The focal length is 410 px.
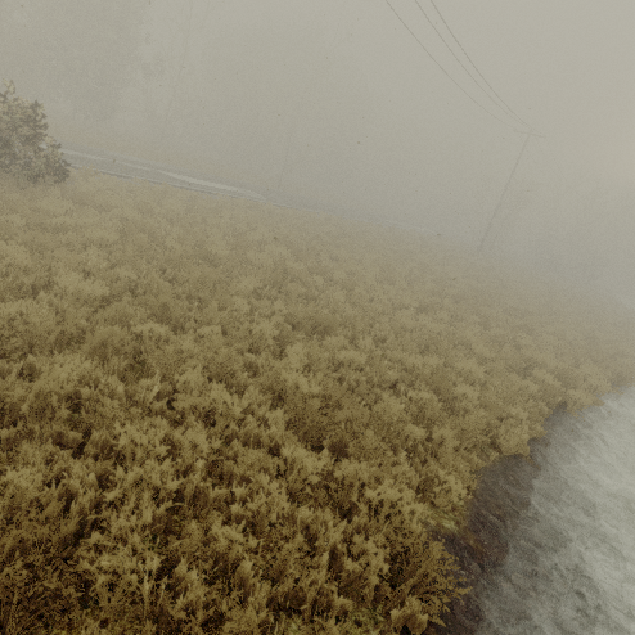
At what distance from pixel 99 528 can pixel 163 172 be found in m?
22.0

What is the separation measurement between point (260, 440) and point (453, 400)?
431 centimetres

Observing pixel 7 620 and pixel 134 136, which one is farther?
pixel 134 136

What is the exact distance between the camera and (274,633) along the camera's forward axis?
11.0ft

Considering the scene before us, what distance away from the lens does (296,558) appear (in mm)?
4049

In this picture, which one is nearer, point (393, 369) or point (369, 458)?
point (369, 458)

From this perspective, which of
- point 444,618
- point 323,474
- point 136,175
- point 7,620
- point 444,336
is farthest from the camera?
point 136,175

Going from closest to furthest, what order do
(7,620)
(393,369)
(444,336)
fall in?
(7,620), (393,369), (444,336)

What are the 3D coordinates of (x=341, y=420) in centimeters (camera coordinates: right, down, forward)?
(34, 142, 590)

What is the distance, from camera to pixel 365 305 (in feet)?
39.4

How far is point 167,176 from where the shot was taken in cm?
2185

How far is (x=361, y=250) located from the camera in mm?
20009

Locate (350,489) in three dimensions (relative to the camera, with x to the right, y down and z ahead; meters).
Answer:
(0.40, 2.03, 5.14)

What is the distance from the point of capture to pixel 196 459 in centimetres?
474

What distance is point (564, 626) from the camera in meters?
4.74

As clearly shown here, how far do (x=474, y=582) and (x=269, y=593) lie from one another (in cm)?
253

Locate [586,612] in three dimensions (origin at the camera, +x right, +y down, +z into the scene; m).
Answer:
(3.14, 3.40, 5.05)

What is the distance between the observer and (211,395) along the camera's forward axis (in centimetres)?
541

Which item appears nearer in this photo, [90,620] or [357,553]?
[90,620]

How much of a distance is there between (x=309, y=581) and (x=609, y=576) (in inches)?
183
